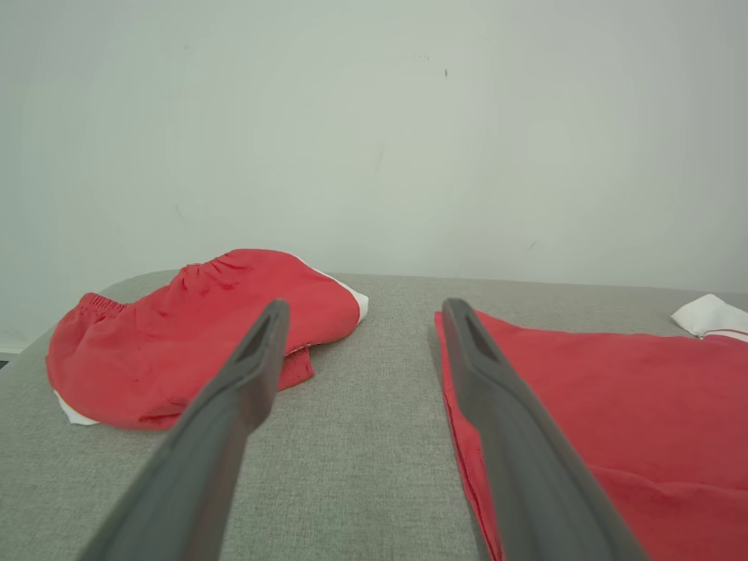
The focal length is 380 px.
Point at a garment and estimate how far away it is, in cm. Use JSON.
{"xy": [137, 352], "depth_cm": 27.4}
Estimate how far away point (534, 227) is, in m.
0.63
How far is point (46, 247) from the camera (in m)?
0.64
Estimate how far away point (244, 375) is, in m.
0.08
